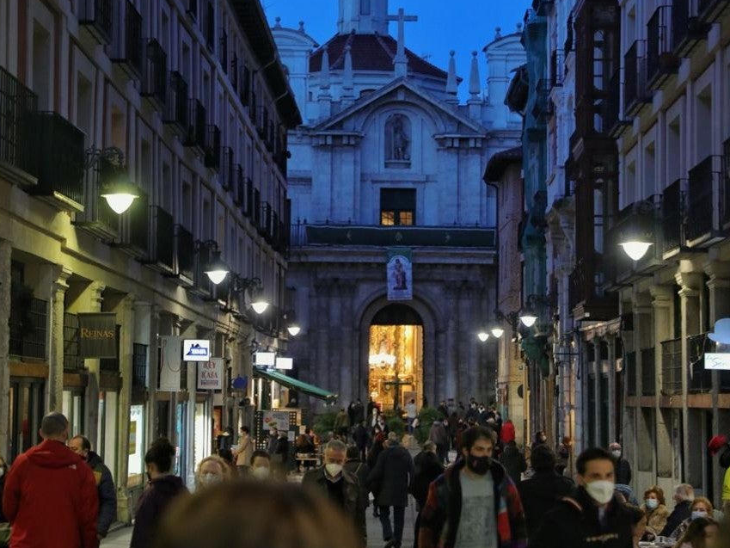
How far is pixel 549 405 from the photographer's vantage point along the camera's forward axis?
167 ft

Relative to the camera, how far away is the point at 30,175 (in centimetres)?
1959

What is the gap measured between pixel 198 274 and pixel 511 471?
38.0 ft

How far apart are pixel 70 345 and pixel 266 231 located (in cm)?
2920

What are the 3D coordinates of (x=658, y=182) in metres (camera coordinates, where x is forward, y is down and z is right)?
(29.84, -1.51, 4.87)

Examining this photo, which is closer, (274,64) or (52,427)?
(52,427)

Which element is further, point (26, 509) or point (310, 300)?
point (310, 300)

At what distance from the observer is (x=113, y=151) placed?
80.1ft

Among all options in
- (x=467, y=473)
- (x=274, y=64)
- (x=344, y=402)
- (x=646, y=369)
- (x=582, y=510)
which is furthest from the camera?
(x=344, y=402)

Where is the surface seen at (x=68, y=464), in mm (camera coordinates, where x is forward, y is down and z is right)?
(12284, 1315, -2043)

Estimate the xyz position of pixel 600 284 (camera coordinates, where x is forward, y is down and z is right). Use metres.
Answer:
(34.49, 0.20, 4.52)

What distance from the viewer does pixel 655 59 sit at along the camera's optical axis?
2860cm

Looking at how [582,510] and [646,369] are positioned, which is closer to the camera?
[582,510]

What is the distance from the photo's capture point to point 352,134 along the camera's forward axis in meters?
79.9

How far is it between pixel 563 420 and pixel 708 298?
17465 millimetres

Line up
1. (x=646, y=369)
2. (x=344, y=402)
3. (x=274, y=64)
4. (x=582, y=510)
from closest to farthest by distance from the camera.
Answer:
1. (x=582, y=510)
2. (x=646, y=369)
3. (x=274, y=64)
4. (x=344, y=402)

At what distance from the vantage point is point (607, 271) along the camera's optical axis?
33.7m

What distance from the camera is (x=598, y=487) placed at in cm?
934

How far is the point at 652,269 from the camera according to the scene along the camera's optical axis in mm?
29773

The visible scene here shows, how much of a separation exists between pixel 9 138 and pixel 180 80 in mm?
14146

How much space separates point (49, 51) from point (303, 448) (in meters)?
14.2

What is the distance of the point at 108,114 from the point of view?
26.6 meters

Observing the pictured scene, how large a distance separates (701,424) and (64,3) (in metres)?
12.0
